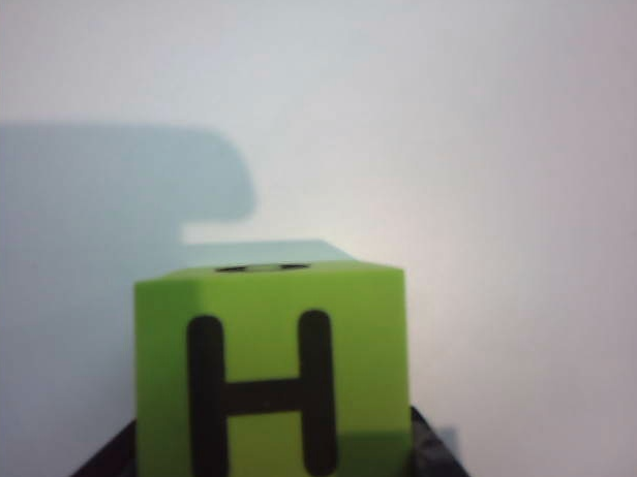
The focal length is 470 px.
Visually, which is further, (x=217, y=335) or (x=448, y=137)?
(x=448, y=137)

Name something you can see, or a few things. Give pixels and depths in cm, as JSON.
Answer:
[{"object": "lime-green block", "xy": [271, 372], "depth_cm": 8.0}]

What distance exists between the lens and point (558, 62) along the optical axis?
0.145 metres

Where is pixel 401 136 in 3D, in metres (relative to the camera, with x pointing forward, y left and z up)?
(0.140, -0.025, 0.031)

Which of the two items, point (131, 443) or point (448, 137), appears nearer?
point (131, 443)

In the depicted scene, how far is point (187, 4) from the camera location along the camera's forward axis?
13.5cm

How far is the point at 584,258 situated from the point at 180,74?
133mm

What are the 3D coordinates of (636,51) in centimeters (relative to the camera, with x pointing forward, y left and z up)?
(14.7, -10.1, 6.0)

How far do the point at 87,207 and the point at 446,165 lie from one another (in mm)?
104

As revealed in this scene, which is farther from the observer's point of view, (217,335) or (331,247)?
(331,247)

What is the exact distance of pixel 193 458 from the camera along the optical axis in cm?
7.9

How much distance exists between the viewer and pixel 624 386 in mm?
145

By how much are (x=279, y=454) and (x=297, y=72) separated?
0.103 m

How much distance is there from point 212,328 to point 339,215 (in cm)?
6.8

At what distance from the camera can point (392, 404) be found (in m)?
0.082

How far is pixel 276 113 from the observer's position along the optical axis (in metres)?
0.137

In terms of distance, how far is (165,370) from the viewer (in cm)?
7.8

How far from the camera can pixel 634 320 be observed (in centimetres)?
14.6
